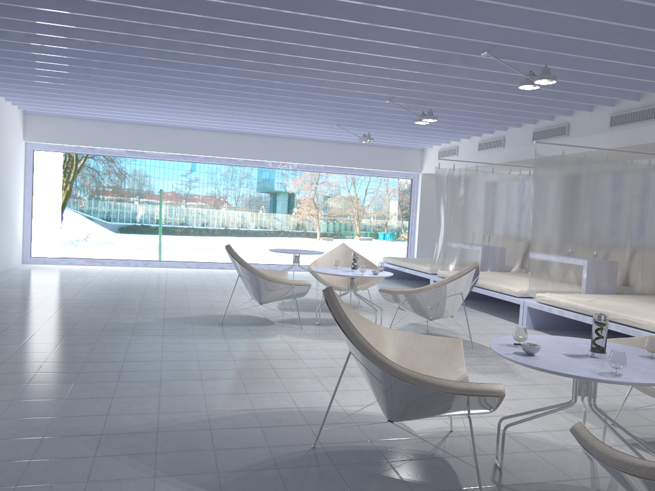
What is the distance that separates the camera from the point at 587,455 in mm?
2733

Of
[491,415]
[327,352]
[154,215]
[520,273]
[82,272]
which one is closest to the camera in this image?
[491,415]

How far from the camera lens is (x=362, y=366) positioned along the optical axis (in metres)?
2.40

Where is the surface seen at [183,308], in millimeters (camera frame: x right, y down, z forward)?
(-1549, 676, 6090)

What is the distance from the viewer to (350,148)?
1061 centimetres

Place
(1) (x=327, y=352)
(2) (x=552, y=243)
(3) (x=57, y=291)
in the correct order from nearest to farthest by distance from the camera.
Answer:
1. (1) (x=327, y=352)
2. (2) (x=552, y=243)
3. (3) (x=57, y=291)

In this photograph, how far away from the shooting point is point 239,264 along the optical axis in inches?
206

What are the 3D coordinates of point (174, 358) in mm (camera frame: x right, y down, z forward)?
(-1090, 811, 4051)

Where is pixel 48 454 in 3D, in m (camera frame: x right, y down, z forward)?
(-1.19, 0.89, 2.42)

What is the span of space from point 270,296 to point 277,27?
236cm

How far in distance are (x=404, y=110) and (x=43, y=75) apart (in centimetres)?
433

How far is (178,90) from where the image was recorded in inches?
264

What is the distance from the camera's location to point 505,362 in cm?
450

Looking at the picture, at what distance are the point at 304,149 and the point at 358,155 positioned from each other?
1050mm

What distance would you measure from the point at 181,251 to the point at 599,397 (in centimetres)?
931

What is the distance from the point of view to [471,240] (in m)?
8.30

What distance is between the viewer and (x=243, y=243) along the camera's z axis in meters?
12.0

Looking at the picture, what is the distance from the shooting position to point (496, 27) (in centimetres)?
427

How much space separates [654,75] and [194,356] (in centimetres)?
466

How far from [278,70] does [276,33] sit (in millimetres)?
1071

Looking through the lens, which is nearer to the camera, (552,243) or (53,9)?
(53,9)

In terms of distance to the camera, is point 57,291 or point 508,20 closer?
point 508,20

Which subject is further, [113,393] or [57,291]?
[57,291]
